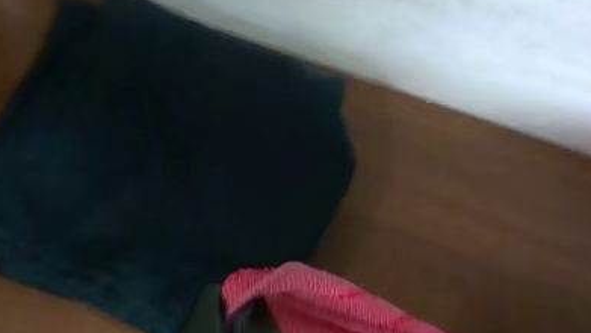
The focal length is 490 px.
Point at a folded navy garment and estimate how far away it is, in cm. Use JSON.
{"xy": [159, 180], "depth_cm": 39.1}
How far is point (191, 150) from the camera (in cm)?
40.3
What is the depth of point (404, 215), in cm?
45.0
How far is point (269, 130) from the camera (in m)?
0.41
